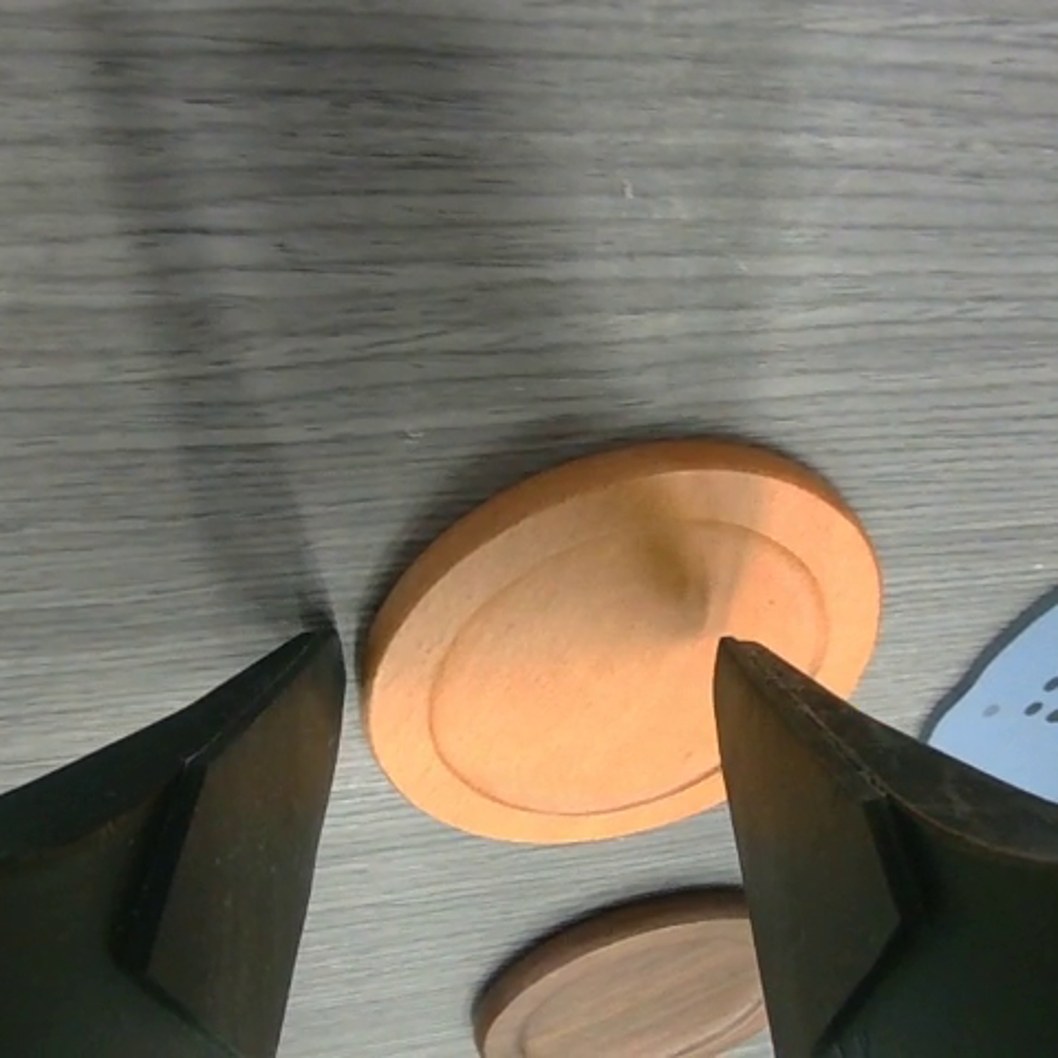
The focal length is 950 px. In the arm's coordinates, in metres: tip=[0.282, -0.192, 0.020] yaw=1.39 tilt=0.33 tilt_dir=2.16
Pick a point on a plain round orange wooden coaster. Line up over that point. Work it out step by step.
Plain round orange wooden coaster: at (675, 545)
Spot straight below the gripper: (521, 648)
Offset right in the image ≈ 0.025 m
Offset up in the image ≈ 0.016 m
Image right, in the arm's axes = (cos(yaw), sin(yaw)) = (cos(1.39), sin(1.39)) = (0.180, 0.984)
Image up, in the arm's axes = (-sin(yaw), cos(yaw)) = (-0.984, 0.180)
Move = offset right × image right + offset up × image up = 0.025 × (0.180, 0.984) + 0.016 × (-0.984, 0.180) = (-0.011, 0.027) m
New position = tip + move = (0.282, -0.192) + (-0.011, 0.027) = (0.271, -0.165) m
Distance to move = √((-0.011)² + 0.027²) = 0.029 m
Lined up before the move (within 0.02 m)? 0.029 ≥ 0.02, so no
